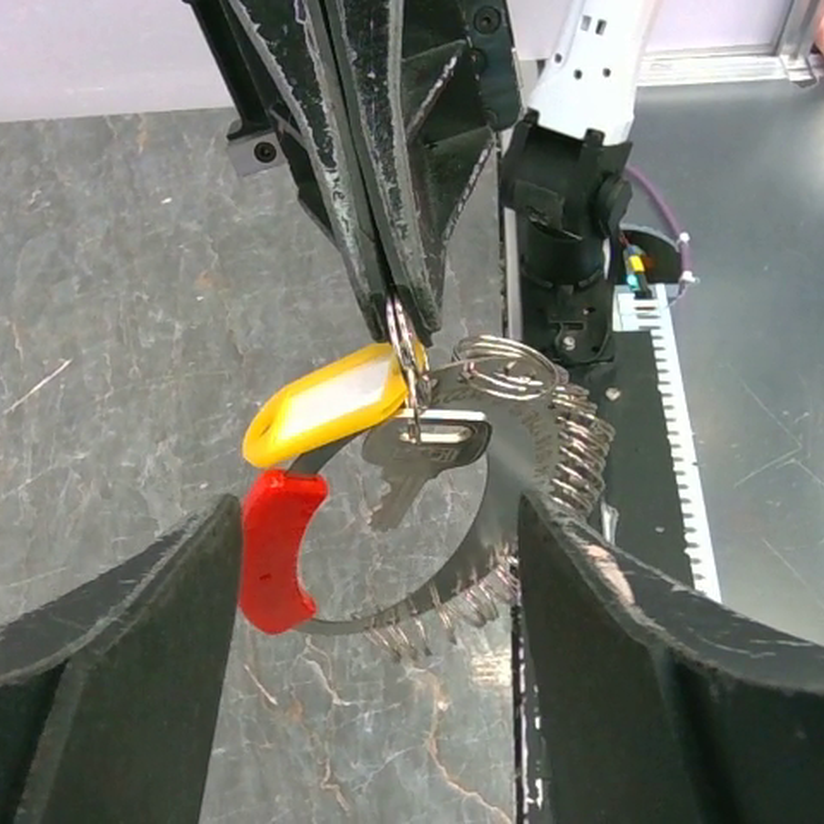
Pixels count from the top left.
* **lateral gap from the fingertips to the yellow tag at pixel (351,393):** 5 mm to the left
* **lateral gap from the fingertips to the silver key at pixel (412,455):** 7 mm to the right
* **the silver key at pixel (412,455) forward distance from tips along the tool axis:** 7 mm
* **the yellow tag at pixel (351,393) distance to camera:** 141 mm
